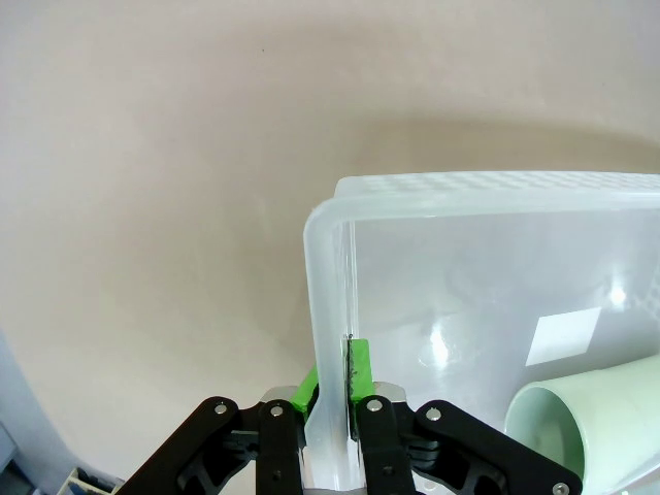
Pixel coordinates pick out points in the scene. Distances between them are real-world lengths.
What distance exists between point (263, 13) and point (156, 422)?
0.33m

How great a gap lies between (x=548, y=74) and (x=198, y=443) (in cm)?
21.2

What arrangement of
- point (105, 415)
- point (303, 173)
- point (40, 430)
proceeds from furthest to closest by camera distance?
point (40, 430) > point (105, 415) > point (303, 173)

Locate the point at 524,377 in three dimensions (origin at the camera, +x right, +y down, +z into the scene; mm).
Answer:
(131, 84, 218)

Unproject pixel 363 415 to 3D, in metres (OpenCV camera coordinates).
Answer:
(0.009, 0.045, 0.097)

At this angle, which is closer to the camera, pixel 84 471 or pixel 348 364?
pixel 348 364

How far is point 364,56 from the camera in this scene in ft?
0.53

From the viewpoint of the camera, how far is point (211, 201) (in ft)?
0.66

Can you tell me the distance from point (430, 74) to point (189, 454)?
7.05 inches

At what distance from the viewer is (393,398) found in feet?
0.35

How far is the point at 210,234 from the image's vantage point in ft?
0.69

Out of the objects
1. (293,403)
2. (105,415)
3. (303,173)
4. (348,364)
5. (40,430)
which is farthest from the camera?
(40,430)

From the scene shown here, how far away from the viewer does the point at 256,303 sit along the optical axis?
22.5 centimetres

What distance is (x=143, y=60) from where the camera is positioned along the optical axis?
6.74 inches

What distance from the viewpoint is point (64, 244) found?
0.23m

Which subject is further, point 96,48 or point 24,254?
point 24,254

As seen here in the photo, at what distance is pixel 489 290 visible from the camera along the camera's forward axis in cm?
19.2

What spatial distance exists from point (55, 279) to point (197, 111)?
190 millimetres

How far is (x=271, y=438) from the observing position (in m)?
0.09

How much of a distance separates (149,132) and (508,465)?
222mm

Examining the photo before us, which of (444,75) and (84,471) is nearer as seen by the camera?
(444,75)

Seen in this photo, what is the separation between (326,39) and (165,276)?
0.562ft

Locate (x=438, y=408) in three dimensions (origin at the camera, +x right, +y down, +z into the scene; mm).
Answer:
(31, 45, 98)
